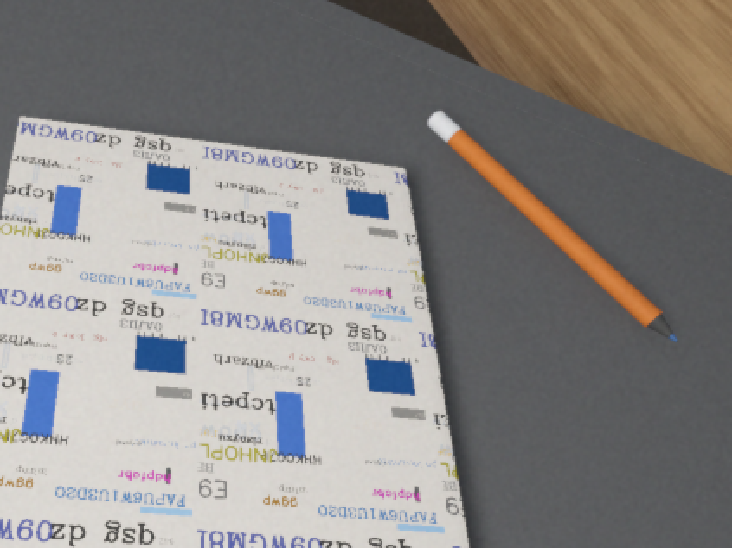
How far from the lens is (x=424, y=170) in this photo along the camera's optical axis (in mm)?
388

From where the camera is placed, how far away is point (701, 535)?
321mm

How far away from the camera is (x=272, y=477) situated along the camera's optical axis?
0.892 feet

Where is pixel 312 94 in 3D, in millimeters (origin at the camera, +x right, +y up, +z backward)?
(-22, 74, -397)

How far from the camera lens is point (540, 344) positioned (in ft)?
1.147

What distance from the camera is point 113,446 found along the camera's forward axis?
262 millimetres

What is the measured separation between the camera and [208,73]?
38.6cm

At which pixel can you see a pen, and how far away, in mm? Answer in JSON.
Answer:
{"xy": [551, 225], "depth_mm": 379}

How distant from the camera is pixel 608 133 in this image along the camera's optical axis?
43.6cm

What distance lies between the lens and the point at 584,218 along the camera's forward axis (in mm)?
398
